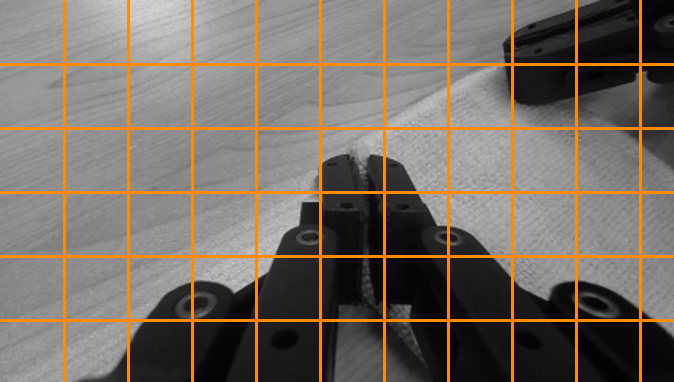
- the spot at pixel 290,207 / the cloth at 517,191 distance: 0.075 m
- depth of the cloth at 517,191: 0.113 m
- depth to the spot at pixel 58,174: 0.106 m
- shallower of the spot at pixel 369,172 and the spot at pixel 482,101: the spot at pixel 369,172
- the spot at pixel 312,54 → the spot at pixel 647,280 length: 0.138 m
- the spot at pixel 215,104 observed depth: 0.126 m
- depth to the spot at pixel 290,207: 0.113 m
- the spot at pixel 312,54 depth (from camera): 0.144 m
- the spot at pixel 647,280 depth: 0.101 m
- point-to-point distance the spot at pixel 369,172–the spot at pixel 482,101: 0.065 m
